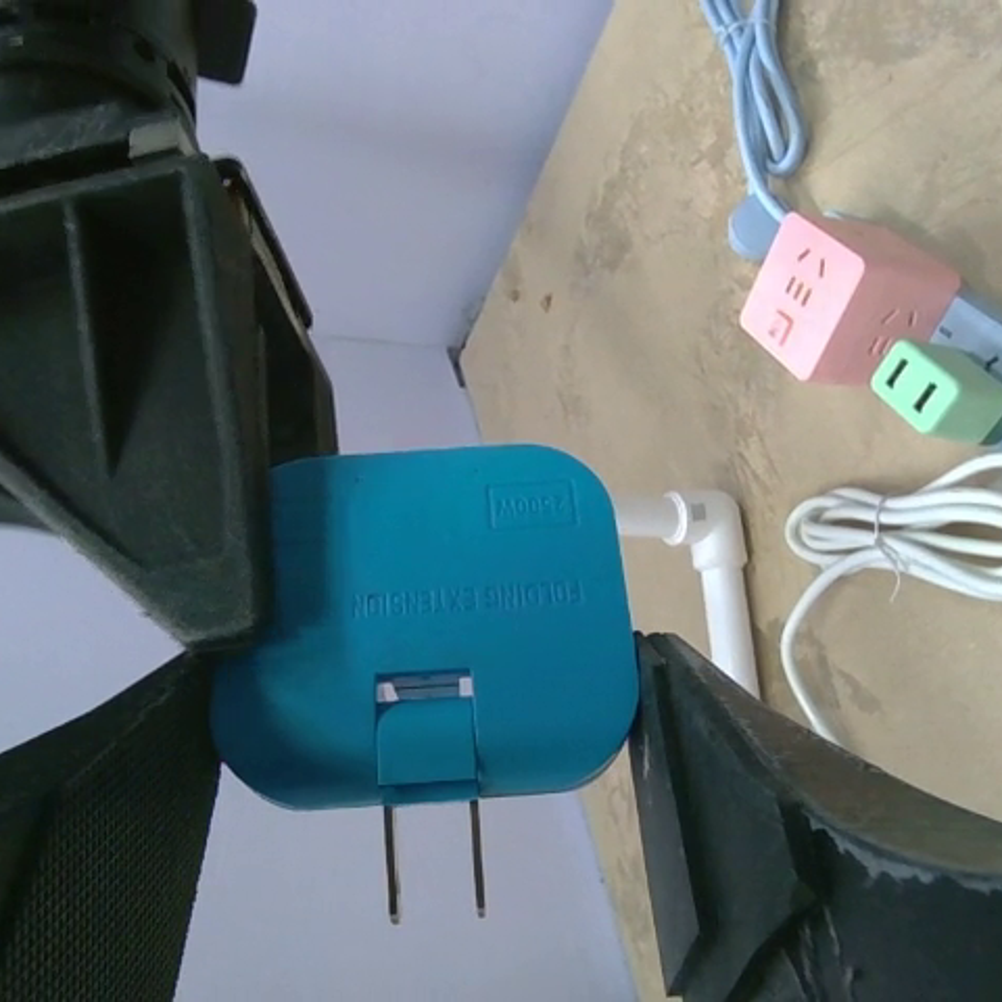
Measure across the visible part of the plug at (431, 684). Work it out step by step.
Real size ≈ 5.9 cm
Edges: (214, 697), (635, 673)
Apparent size = sqrt((635 - 214)^2 + (697 - 673)^2) = 422 px
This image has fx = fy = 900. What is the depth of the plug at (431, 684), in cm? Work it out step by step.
Depth = focal length * real size / apparent size = 900 * 5.9 / 422 = 12.6 cm
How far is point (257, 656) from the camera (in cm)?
12.6
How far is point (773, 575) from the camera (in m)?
0.541
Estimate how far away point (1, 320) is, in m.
0.156
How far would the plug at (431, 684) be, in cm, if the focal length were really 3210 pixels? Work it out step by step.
Depth = focal length * real size / apparent size = 3210 * 5.9 / 422 = 44.9 cm
